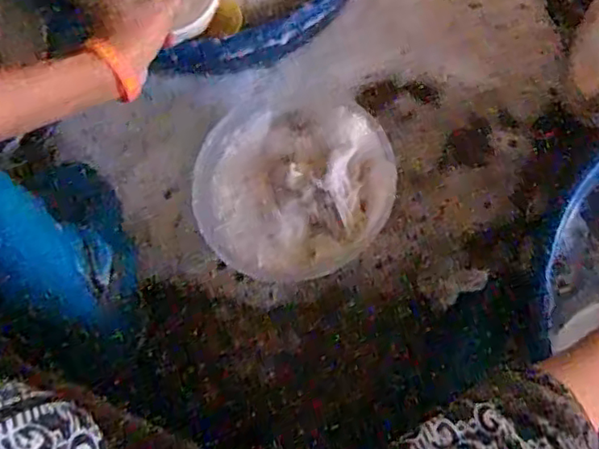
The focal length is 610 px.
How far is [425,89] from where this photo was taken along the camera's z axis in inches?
29.73

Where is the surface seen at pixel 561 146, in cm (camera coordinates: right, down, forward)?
(31.3, -9.0, 69.1)

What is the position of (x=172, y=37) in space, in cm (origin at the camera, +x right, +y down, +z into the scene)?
(-12.8, -19.1, 63.6)

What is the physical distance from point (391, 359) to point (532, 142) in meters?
0.301

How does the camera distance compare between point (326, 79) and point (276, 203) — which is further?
point (326, 79)

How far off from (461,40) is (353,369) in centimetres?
42.2

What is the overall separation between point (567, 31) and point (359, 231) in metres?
0.389

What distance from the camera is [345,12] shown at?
2.573 ft

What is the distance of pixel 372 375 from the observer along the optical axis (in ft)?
2.106

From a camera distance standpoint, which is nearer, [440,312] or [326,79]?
[440,312]

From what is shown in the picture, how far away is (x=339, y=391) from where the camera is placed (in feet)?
2.104

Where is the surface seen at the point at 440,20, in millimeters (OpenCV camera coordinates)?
(185, -269, 768)

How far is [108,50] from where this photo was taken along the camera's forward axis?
494 millimetres

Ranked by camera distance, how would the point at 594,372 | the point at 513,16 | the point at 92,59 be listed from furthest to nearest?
the point at 513,16 > the point at 92,59 > the point at 594,372

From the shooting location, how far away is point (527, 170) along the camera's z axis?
2.285 feet

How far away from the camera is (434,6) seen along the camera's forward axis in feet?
2.533

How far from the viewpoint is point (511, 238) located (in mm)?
671

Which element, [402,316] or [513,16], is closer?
[402,316]

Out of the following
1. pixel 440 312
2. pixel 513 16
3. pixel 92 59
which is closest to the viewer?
pixel 92 59

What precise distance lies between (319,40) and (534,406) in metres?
0.547

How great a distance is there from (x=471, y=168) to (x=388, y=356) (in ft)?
0.789

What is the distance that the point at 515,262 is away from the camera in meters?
0.655

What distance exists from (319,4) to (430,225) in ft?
0.925
